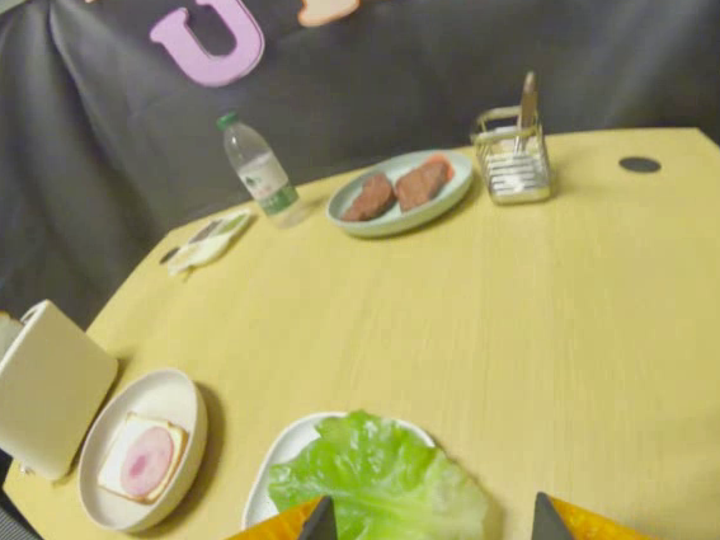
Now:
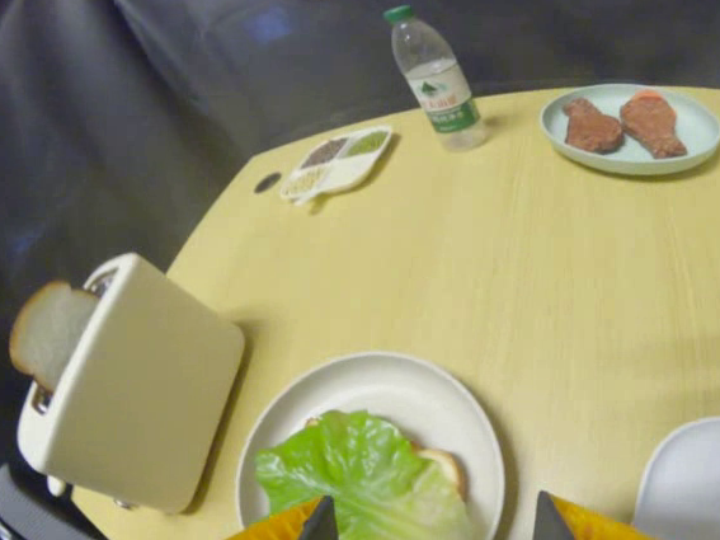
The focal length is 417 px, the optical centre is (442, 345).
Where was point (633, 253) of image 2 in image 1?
[346, 297]
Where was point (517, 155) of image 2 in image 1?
[316, 230]
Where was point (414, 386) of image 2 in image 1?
[183, 394]
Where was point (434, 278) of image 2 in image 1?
[224, 326]
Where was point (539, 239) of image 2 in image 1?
[292, 293]
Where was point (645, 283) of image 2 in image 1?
[343, 318]
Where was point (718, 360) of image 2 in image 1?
[371, 370]
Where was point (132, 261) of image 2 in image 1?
[47, 303]
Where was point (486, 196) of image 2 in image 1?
[279, 264]
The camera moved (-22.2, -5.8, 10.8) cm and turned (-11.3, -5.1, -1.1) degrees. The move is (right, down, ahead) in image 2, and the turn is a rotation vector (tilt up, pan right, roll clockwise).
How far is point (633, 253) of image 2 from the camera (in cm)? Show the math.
Same point in image 1: (346, 297)
Lens distortion: too large to triangulate
Depth by eye: about 31.5 cm
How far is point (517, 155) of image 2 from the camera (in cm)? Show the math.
Same point in image 1: (316, 230)
Lens distortion: too large to triangulate
Depth by eye: about 43.5 cm
